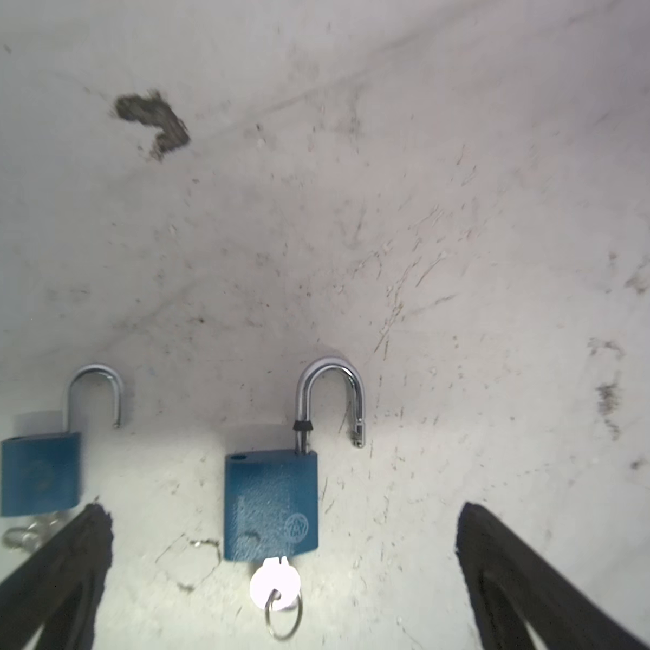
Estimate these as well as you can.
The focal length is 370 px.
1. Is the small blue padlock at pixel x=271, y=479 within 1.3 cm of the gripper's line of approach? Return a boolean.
false
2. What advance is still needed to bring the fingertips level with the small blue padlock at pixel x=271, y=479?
about 0.039 m
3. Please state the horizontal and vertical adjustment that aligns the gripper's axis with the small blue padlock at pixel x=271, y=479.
left 0.006 m, down 0.026 m
